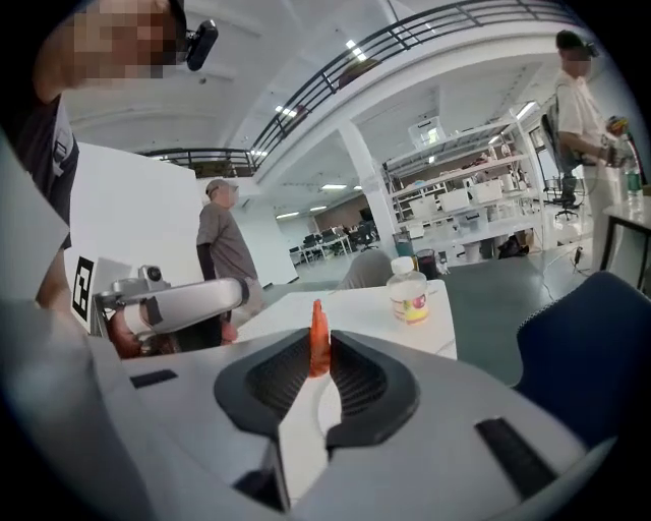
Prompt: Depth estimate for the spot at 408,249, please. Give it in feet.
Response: 5.7

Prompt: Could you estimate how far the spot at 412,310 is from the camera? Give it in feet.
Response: 0.8

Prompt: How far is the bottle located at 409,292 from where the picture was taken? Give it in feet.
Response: 0.8

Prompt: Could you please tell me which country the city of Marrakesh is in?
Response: Marrakesh is in Morocco.

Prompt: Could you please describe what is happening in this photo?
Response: A gripper with black, ribbed pads is holding a small orange object upright in front of a white table. Several people wearing caps are standing around a bright, open room, with a robotic-looking arm or gripper on the left. Shelves, desks and a curved upper railing can be seen in the background.

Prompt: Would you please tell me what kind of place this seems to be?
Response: It seems to be a large, bright indoor workspace, such as a lab or open office.

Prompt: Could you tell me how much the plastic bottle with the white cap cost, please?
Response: I'm sorry, but I can't tell its price from the photo.

